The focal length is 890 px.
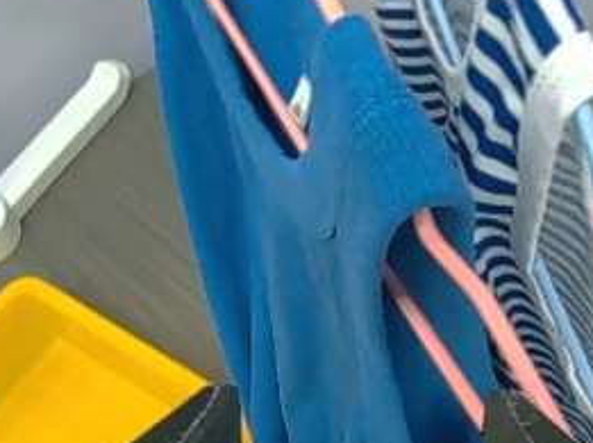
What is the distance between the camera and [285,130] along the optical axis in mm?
301

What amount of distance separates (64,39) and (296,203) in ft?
1.840

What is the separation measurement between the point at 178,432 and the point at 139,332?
561mm

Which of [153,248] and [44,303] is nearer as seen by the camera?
[44,303]

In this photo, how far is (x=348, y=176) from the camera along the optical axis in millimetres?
192

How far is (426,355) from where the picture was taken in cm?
23.8

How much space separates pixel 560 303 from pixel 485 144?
0.146ft

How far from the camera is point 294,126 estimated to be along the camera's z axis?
0.295 m

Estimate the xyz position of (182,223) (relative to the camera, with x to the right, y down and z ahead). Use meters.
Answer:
(-0.088, 0.003, 0.717)

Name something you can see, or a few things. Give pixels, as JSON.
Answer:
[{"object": "pink hanger", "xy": [428, 330]}]

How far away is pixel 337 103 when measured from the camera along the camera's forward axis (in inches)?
7.34

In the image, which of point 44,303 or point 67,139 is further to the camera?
point 67,139

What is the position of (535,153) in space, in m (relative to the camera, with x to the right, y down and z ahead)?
(0.050, -0.014, 0.184)

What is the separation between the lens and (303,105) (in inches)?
11.59

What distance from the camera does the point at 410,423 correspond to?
26.7cm

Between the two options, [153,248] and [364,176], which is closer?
[364,176]

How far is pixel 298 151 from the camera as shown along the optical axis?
29.3 cm

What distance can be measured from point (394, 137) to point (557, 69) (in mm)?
34
